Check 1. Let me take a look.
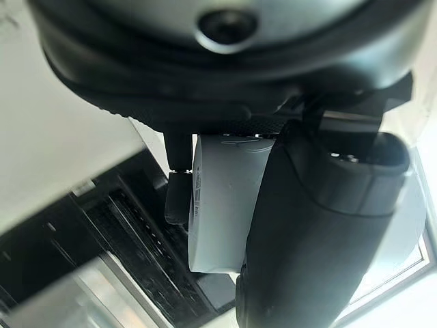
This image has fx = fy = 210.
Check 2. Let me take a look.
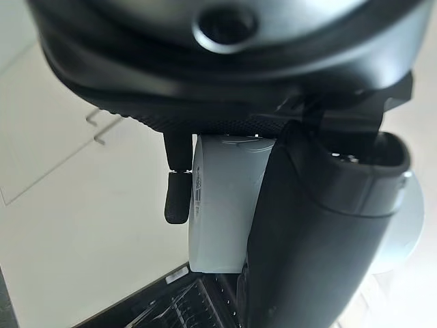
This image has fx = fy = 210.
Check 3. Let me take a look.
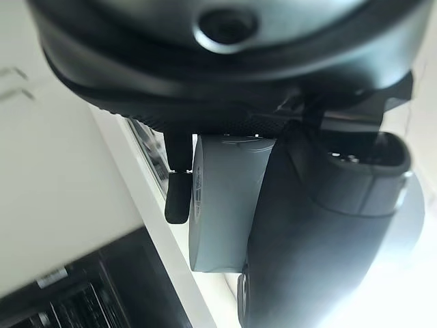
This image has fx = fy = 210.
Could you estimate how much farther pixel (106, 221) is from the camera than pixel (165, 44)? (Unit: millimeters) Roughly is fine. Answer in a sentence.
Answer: Pixel (106, 221) sits 383 mm further back.
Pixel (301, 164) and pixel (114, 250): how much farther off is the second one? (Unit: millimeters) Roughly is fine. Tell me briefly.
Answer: Approximately 363 mm.
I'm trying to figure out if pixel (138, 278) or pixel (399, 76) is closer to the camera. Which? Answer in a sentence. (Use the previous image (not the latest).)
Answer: Pixel (399, 76) is nearer.
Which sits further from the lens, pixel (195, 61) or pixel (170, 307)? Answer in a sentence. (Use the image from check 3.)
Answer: That would be pixel (170, 307).
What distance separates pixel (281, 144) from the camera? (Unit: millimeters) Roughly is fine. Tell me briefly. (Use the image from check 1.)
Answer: 63 mm from the camera.
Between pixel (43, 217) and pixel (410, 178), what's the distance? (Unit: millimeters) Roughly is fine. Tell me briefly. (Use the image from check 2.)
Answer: Around 765 mm.
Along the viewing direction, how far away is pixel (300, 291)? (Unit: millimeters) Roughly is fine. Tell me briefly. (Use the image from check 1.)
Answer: Approximately 65 mm.
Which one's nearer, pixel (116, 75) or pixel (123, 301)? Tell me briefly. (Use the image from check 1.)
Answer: Pixel (116, 75), I think.
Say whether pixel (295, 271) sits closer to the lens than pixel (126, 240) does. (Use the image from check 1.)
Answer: yes
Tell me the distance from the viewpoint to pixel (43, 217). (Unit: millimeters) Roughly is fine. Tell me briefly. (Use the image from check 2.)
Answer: Roughly 565 mm from the viewpoint.
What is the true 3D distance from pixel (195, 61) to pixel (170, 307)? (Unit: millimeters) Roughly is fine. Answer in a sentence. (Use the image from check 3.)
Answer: It's about 474 mm.
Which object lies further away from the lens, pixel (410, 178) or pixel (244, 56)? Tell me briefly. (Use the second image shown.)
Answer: Probably pixel (410, 178).
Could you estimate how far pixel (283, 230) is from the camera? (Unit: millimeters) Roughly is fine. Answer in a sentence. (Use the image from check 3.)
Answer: I'd say 63 mm.
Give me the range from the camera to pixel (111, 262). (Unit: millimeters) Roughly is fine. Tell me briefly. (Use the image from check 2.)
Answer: Depth: 515 mm.
